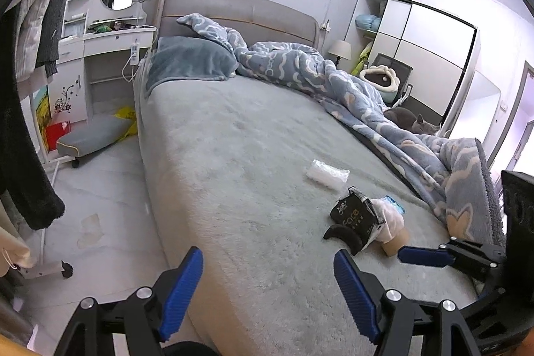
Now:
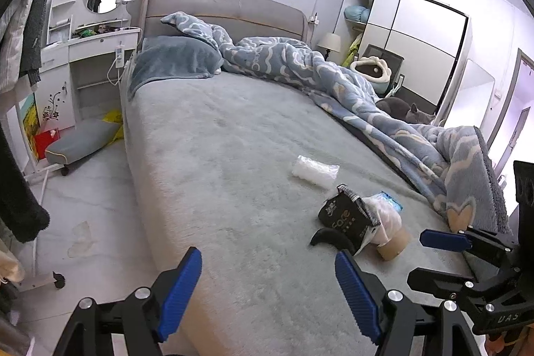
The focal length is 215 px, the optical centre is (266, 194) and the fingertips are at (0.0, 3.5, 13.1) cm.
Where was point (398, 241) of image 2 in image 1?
[400, 239]
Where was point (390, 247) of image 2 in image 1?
[393, 244]
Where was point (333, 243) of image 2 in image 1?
[343, 238]
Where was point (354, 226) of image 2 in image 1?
[363, 224]
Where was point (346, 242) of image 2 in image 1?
[355, 237]
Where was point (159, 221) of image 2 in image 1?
[182, 214]
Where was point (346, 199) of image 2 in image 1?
[356, 200]
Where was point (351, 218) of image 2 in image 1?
[360, 217]
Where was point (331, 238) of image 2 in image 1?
[341, 234]
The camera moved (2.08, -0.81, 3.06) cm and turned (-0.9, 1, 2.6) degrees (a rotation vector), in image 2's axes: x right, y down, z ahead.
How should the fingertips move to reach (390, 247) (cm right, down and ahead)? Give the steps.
In image 1: (393, 244)
Lens distortion: noticeable, but triangulation still works here
With the camera's turn undone = (393, 244) rotated by (0.9, -1, -2.6) degrees = (390, 234)
Parallax in y = 234 - 247 = -13 px
Pixels from centre = 234 - 194 = 40 px
Depth = (focal length × move down - pixels from centre × move ahead) / parallax = (215 × (-0.81) - 40 × 3.06) / (-13) = (-174.15 - 122.4) / (-13) = -296.55 / (-13) = 22.8 cm
Right of the camera ≈ 15.3 cm
Down from the camera ≈ 6.5 cm
From the fingertips = (right, down, depth) - fingertips = (15.3, 6.5, 22.8) - (0.0, 3.5, 13.1) = (15.3, 3.0, 9.7) cm
If I closed now, would that point be between the fingertips? no
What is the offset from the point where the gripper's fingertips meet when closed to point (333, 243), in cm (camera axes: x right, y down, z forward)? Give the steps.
In image 1: (343, 238)
Lens distortion: small
With the camera's turn undone = (343, 238) rotated by (0.9, -1, -2.6) degrees = (340, 231)
Parallax in y = 231 - 243 = -12 px
Pixels from centre = 231 - 194 = 37 px
Depth = (focal length × move down - pixels from centre × move ahead) / parallax = (215 × (-0.81) - 37 × 3.06) / (-12) = (-174.15 - 113.22) / (-12) = -287.37 / (-12) = 23.9 cm
Right of the camera ≈ 7.9 cm
Down from the camera ≈ 5.7 cm
From the fingertips = (right, down, depth) - fingertips = (7.9, 5.7, 23.9) - (0.0, 3.5, 13.1) = (7.9, 2.2, 10.8) cm
If I closed now, would that point be between the fingertips? no
